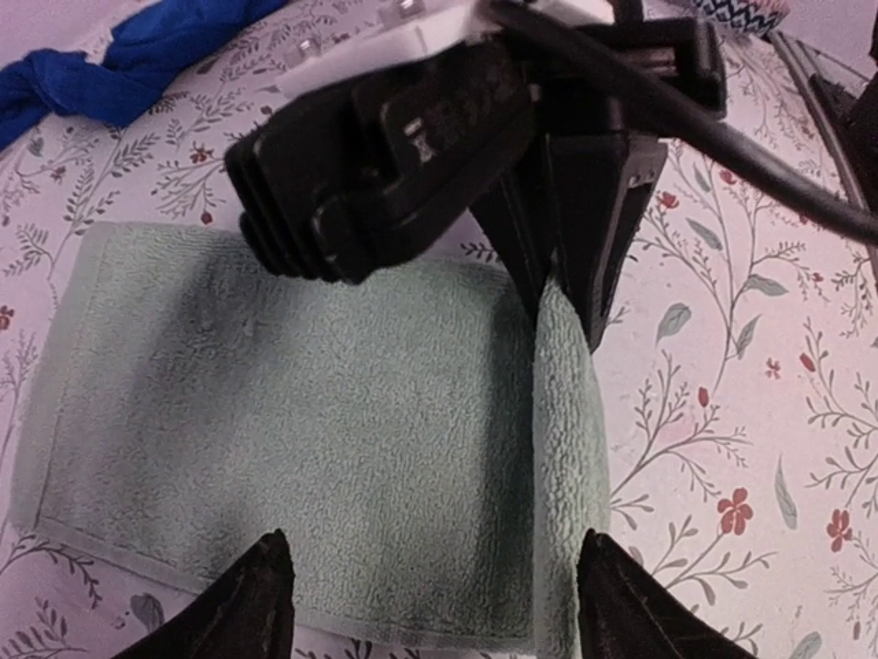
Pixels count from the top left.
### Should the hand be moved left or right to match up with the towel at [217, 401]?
Left

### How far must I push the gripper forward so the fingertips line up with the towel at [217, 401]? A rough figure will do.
6 centimeters

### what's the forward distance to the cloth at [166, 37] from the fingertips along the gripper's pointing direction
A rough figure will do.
24 centimeters

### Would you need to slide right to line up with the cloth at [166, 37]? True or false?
False

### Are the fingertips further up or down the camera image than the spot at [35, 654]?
Up

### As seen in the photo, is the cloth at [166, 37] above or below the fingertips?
Above

